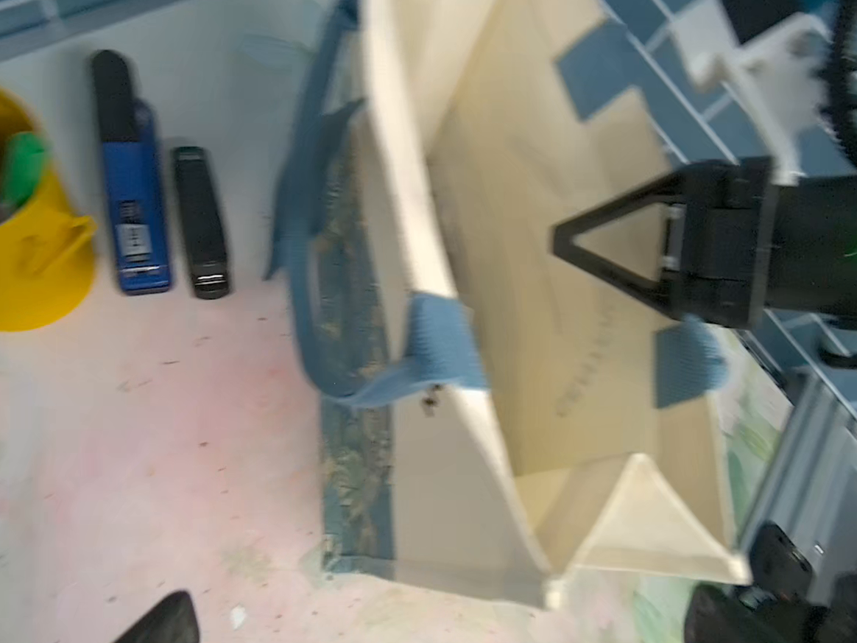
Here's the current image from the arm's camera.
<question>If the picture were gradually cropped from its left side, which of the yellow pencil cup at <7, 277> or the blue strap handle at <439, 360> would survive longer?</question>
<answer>the blue strap handle</answer>
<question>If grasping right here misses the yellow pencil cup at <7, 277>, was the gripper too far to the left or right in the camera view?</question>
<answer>right</answer>
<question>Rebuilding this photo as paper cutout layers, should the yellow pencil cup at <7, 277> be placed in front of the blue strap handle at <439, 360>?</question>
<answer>no</answer>
